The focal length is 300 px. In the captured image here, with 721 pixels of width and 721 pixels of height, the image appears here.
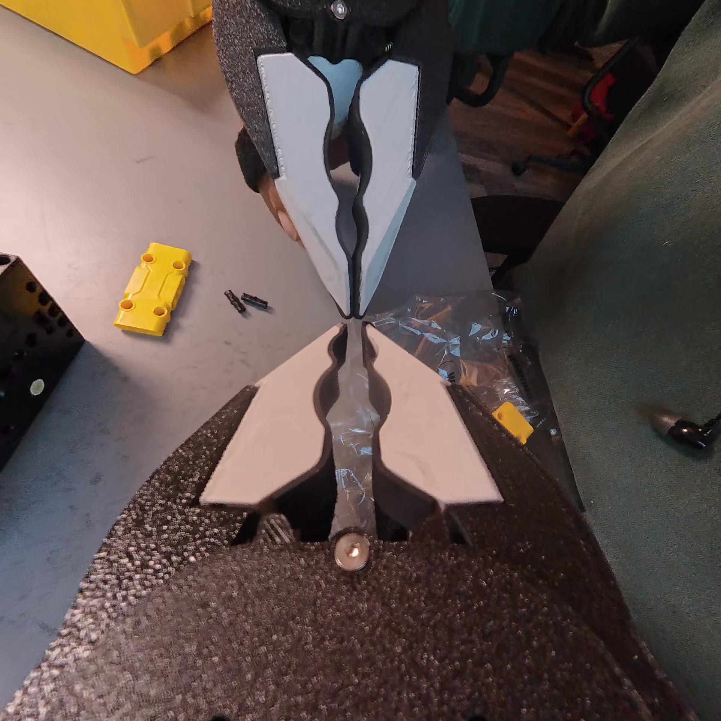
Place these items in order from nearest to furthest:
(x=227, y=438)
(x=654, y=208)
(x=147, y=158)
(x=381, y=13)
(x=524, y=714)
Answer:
(x=524, y=714) < (x=227, y=438) < (x=381, y=13) < (x=654, y=208) < (x=147, y=158)

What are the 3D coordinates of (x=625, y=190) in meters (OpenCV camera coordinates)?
(0.158, -0.101, 0.181)

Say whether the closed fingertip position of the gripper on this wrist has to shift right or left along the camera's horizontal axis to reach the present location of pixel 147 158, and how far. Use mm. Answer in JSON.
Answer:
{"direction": "left", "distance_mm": 148}

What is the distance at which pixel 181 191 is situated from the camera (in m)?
0.208

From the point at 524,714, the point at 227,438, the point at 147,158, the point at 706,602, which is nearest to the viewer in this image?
the point at 524,714

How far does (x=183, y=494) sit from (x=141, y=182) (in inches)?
9.03

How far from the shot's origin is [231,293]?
18.8 cm

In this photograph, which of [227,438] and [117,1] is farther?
[117,1]

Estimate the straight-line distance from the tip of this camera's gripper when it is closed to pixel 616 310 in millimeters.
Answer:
151

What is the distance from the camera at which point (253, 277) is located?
0.201m

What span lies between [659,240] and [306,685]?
232mm

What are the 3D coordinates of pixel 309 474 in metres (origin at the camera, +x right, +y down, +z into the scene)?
(-0.012, 0.026, 0.069)

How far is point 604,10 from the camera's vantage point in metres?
0.222

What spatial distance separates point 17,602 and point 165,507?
0.133 metres

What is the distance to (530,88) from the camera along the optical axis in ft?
6.495

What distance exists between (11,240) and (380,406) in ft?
0.742

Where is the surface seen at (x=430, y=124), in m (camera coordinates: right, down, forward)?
(0.029, -0.099, 0.127)

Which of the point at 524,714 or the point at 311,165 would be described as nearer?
the point at 524,714

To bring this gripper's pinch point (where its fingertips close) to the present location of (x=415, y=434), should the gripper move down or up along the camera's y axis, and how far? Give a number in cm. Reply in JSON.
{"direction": "down", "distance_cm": 3.4}

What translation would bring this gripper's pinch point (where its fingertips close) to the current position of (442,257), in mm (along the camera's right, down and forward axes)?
(69, -72, 102)

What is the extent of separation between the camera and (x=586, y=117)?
5.935 ft

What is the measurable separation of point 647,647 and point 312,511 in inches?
8.65

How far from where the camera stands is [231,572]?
0.049 m

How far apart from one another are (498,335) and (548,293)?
0.044m

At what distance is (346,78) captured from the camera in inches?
5.32

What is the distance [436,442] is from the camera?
77 mm

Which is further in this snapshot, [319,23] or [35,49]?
[35,49]
